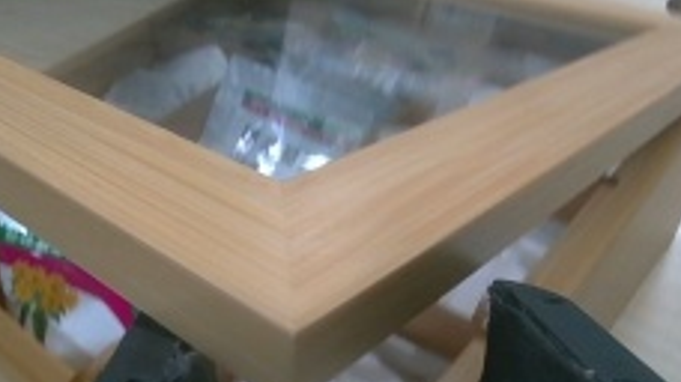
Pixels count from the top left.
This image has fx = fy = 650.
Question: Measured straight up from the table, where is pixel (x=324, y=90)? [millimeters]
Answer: 80 millimeters

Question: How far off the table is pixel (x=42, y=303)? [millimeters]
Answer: 60 millimeters

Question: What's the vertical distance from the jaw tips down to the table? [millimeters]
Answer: 112 millimeters

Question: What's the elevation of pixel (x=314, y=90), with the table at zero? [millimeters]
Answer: 79 millimeters

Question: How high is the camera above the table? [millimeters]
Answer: 199 millimeters

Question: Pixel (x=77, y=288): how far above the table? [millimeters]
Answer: 64 millimeters

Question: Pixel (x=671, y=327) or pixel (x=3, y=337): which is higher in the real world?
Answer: pixel (x=3, y=337)

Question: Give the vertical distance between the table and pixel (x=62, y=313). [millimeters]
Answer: 58 millimeters

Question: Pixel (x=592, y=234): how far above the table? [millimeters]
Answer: 76 millimeters

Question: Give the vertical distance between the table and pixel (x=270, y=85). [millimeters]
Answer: 78 millimeters

